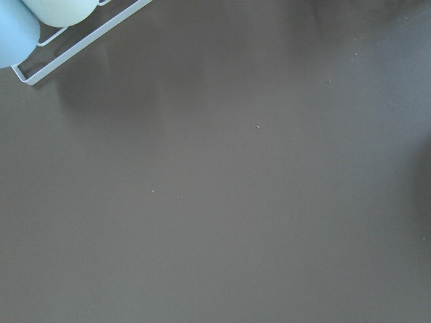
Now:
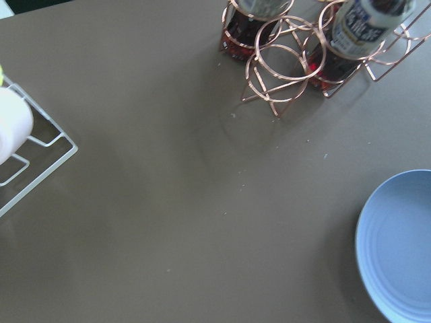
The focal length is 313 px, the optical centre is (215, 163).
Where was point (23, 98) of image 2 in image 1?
out of view
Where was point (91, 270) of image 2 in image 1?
[178, 110]
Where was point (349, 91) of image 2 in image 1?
out of view
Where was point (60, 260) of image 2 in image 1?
[149, 94]
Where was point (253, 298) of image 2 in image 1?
[339, 175]
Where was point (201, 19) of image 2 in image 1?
out of view
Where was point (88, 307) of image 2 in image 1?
[171, 145]
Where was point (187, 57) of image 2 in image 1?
out of view
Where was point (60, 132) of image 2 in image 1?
out of view
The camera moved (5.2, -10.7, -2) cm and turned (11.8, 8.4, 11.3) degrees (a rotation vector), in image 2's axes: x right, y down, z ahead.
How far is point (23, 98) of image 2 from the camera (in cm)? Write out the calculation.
In image 1: out of view, so can't triangulate
Depth ≈ 43.7 cm
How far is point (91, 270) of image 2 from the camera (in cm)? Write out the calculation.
In image 1: (178, 110)
Lens distortion: small
Corrected for the turn = (178, 110) rotated by (-11.8, -8.4, -11.3) degrees = (128, 187)
Shift in y = 187 − 270 = -83 px
Pixels from centre = 187 − 163 = 24 px
Depth = (focal length × move down − pixels from centre × move ahead) / shift = (313 × (-10.7) − 24 × (-2)) / (-83) = (-3349.1 − (-48)) / (-83) = -3301.1 / (-83) = 39.8 cm
